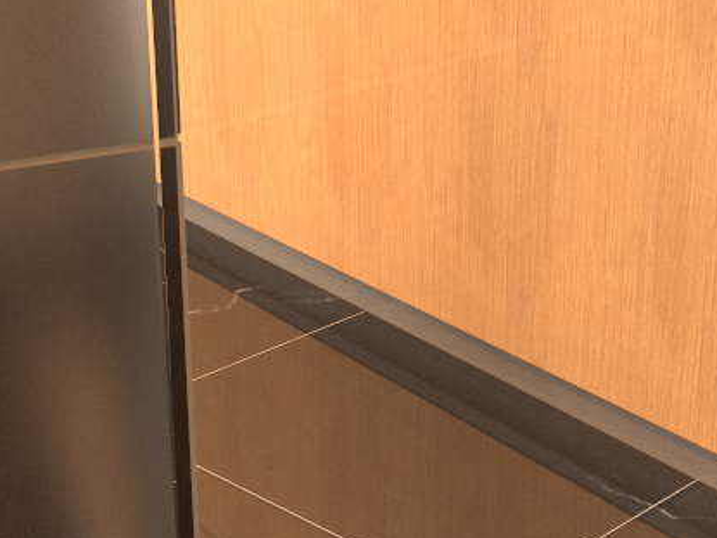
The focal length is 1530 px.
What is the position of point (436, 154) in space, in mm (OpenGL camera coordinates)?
(60, 90, -1242)

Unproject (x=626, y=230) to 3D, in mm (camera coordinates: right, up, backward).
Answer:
(182, 25, -1089)

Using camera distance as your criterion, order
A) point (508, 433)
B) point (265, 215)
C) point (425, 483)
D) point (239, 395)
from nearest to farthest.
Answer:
point (508, 433) < point (425, 483) < point (265, 215) < point (239, 395)

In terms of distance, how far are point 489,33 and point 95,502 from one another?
840 millimetres

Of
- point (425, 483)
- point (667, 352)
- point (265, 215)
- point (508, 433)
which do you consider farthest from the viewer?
point (265, 215)

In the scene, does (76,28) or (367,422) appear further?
(76,28)

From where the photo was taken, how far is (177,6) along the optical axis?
1.53 meters

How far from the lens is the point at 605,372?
1134 mm

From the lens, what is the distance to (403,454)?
4.49 feet

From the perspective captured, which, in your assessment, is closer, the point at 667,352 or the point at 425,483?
the point at 667,352

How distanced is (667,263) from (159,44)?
2.28 ft

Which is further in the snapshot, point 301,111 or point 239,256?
point 239,256

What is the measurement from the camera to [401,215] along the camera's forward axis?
4.26 feet

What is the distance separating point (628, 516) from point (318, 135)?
1.45 feet

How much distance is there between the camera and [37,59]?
156 cm

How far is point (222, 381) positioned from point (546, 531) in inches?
19.7

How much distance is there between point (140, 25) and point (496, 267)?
22.3 inches

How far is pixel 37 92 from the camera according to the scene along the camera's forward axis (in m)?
1.57

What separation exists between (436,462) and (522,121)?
0.33 meters

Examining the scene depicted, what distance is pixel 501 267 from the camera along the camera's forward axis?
1.21 m

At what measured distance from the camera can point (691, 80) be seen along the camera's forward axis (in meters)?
1.01

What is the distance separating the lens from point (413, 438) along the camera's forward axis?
4.43 ft

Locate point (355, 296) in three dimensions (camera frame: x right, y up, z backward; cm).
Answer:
(0, -2, -138)
